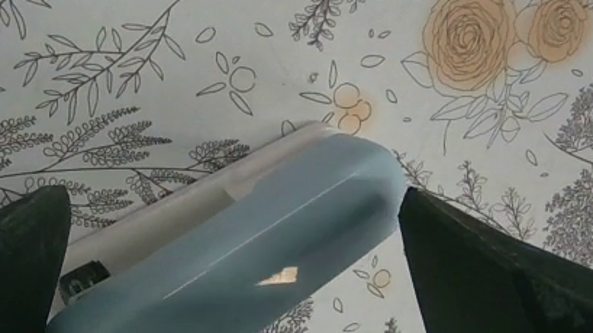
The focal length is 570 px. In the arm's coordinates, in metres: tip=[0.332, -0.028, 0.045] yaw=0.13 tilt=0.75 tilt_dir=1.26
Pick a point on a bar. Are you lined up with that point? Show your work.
Bar: pixel (224, 280)
Where the gripper would land if it went straight down: (235, 201)
Offset right in the picture: about -0.009 m
Offset up in the picture: about -0.014 m
Picture right, in the arm's axes = (cos(yaw), sin(yaw)) = (cos(0.13), sin(0.13)) = (0.992, 0.130)
Picture up, in the arm's axes = (-sin(yaw), cos(yaw)) = (-0.130, 0.992)
Move = offset right * picture right + offset up * picture up = -0.009 * (0.992, 0.130) + (-0.014) * (-0.130, 0.992) = (-0.007, -0.015) m
Goal = tip + move = (0.332, -0.028) + (-0.007, -0.015) = (0.325, -0.043) m
Distance to move = sqrt((-0.007)^2 + (-0.015)^2) = 0.017 m
Lined up (within 0.02 m)? 0.017 < 0.02, so yes
